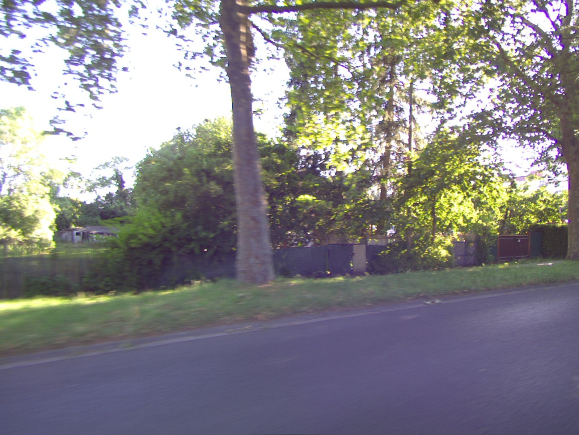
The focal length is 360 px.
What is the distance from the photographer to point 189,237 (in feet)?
43.2

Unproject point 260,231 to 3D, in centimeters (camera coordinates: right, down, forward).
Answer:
(-61, 29, 739)

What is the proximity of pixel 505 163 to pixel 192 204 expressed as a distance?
53.2 feet

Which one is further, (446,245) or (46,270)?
(446,245)

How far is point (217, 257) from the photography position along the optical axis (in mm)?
13806

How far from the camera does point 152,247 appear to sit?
479 inches

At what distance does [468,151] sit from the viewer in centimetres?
1523

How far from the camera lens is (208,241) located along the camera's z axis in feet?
43.7

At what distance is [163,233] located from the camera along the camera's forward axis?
12371mm

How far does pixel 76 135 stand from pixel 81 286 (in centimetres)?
553

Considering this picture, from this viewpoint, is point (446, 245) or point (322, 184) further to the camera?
point (446, 245)

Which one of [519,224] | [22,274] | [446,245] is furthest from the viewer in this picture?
[519,224]

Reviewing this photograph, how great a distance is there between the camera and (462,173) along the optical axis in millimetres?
17037

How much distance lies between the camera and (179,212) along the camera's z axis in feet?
41.4

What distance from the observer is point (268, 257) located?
7.57 m

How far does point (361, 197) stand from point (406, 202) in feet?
7.59

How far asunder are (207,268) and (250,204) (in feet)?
23.1

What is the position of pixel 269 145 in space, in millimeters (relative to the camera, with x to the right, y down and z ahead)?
(-936, -3197, 16660)

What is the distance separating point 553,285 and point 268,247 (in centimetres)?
752

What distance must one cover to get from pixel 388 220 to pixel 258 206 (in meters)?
9.43

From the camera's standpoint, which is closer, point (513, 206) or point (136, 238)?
point (136, 238)

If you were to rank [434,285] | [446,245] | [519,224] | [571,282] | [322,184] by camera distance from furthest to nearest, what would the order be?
[519,224] > [446,245] > [322,184] > [571,282] > [434,285]

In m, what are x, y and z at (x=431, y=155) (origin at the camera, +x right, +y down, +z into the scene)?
(5.54, -2.32, 13.89)
